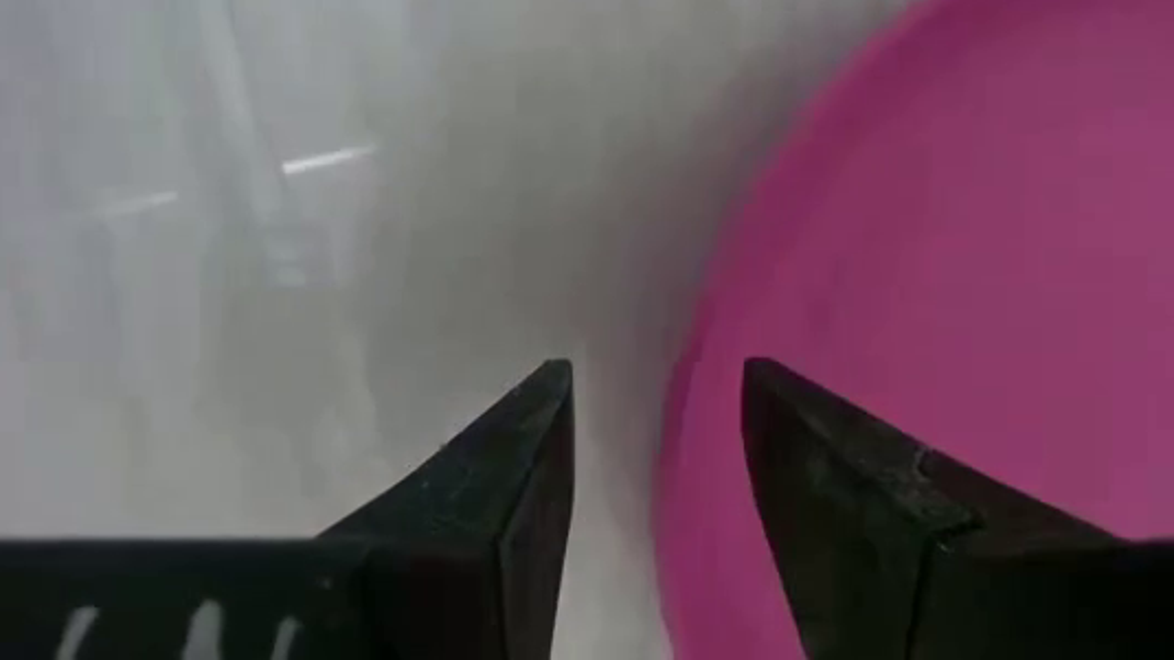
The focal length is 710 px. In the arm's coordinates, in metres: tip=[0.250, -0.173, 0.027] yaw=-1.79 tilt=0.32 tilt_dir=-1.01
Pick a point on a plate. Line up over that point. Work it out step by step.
Plate: pixel (1025, 266)
Going straight down, the gripper lands at: (603, 345)
Error right in the image ~ 0.093 m
Error up in the image ~ 0.015 m
Image right, in the arm's axes = (cos(yaw), sin(yaw)) = (cos(-1.79), sin(-1.79)) = (-0.217, -0.976)
Image up, in the arm's axes = (-sin(yaw), cos(yaw)) = (0.976, -0.217)
Move = error right * image right + error up * image up = 0.093 * (-0.217, -0.976) + 0.015 * (0.976, -0.217) = (-0.006, -0.094) m
Target = tip + move = (0.250, -0.173) + (-0.006, -0.094) = (0.244, -0.267) m
Distance to move = sqrt((-0.006)**2 + (-0.094)**2) = 0.094 m
Lined up to begin with (within 0.02 m)? 0.094 >= 0.02, so no
